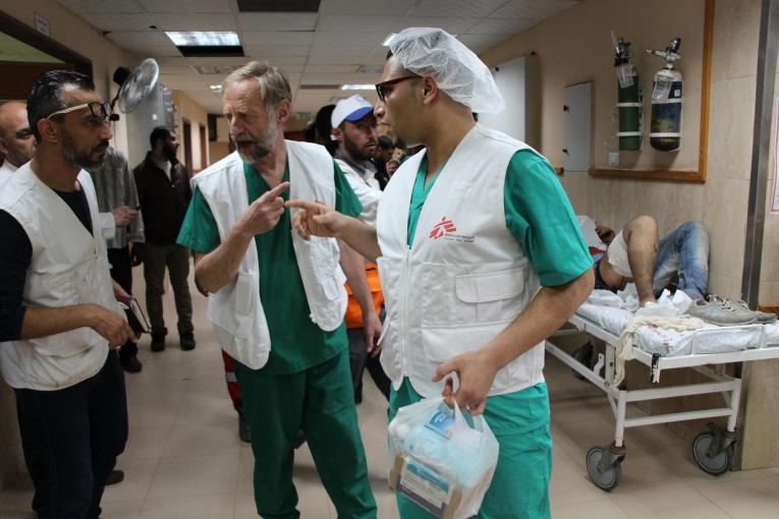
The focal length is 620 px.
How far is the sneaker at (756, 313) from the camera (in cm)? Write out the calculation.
Edge pixels: (734, 305), (778, 320)
Actual size parallel to the image plane ≈ 19.4 cm
Apparent size = √((778 − 734)² + (320 − 305)²) = 46 px
Depth = focal length × actual size ÷ apparent size = 620 × 19.4 ÷ 46 = 261.5 cm
